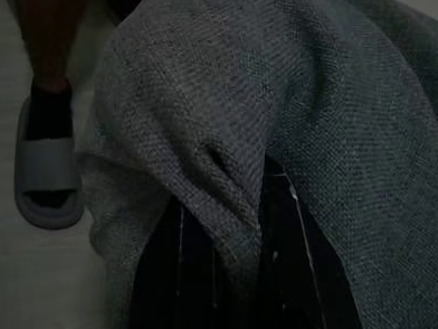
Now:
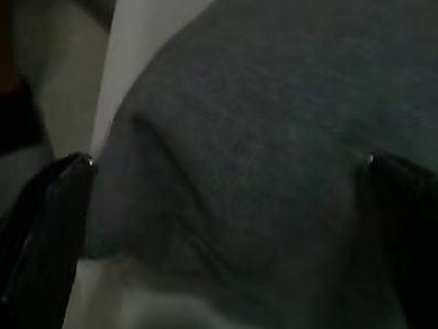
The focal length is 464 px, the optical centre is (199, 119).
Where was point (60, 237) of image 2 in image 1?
on the gripper
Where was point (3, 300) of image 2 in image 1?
on the gripper
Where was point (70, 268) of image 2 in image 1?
on the gripper
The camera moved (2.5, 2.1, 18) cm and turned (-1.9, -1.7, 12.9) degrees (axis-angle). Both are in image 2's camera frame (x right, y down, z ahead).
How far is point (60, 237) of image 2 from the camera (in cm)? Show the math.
Match in image 1: it moves with the camera, so can't triangulate
Depth by eye ~ 8.8 cm
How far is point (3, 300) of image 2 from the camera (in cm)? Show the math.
Match in image 1: it moves with the camera, so can't triangulate
Depth by eye ~ 6.7 cm
